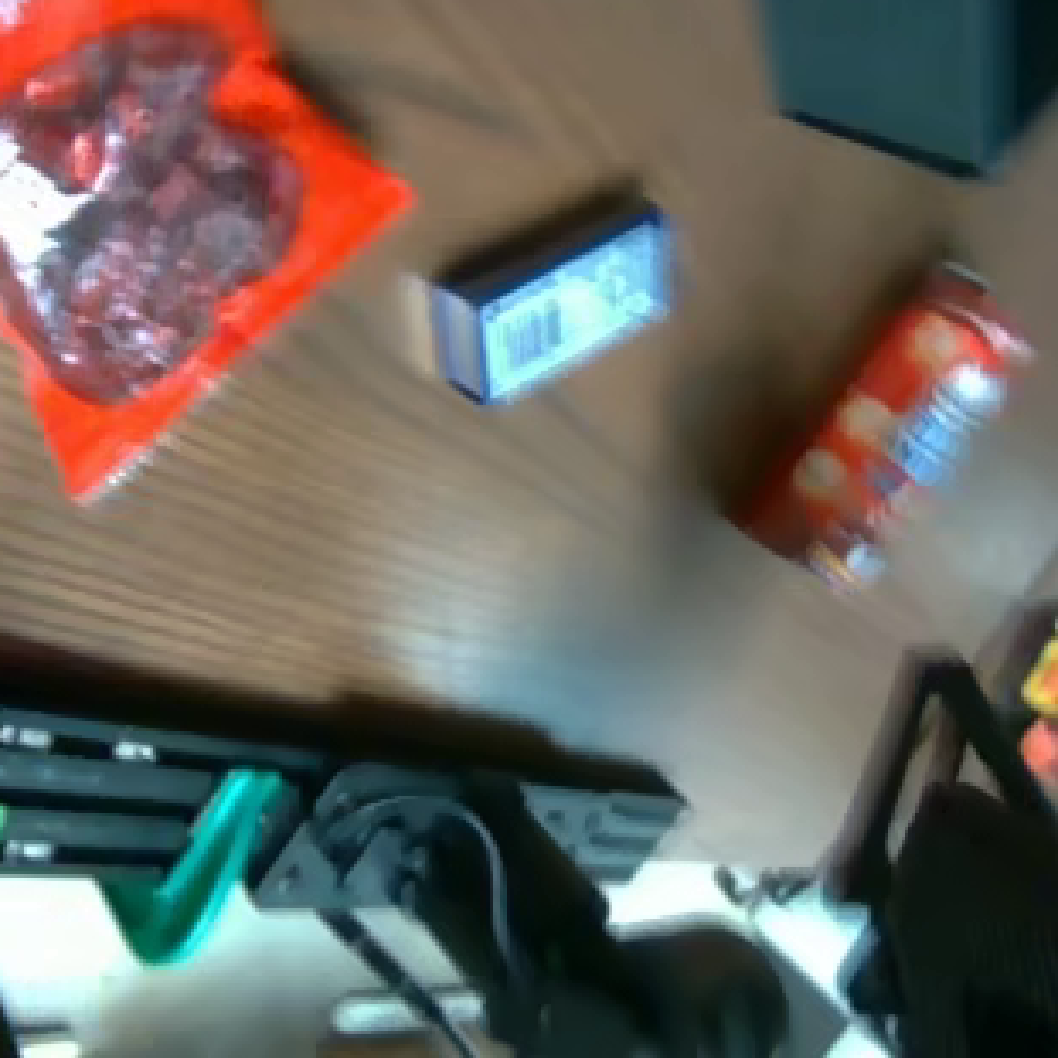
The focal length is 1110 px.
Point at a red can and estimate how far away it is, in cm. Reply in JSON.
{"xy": [889, 443], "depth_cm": 47.3}
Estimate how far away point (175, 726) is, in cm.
35.1
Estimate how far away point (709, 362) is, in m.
0.442
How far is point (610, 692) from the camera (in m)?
0.535
